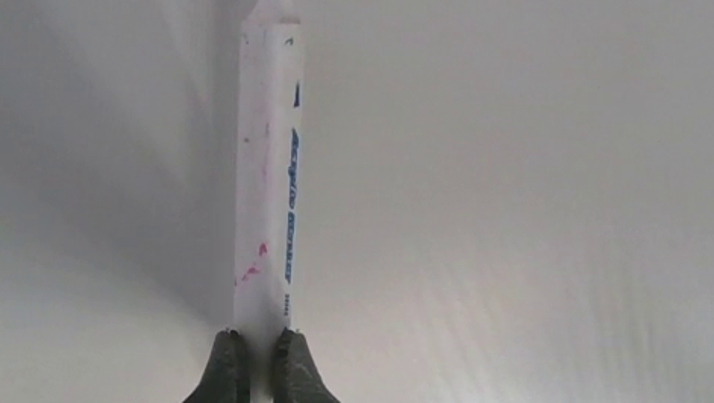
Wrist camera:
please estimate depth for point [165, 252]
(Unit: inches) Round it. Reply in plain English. The estimated depth of point [165, 252] from the camera is 6 in.
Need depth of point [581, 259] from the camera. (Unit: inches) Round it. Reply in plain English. The distance between the lens and point [581, 259] is 7 in.
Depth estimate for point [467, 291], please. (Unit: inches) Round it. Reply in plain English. The z-distance from the camera to point [467, 291] is 7 in.
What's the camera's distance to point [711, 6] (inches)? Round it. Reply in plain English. Looking through the camera, point [711, 6] is about 7 in away.
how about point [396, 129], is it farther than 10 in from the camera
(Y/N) N.
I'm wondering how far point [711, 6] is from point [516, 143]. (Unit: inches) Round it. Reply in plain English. The distance of point [516, 143] from point [711, 6] is about 2 in.
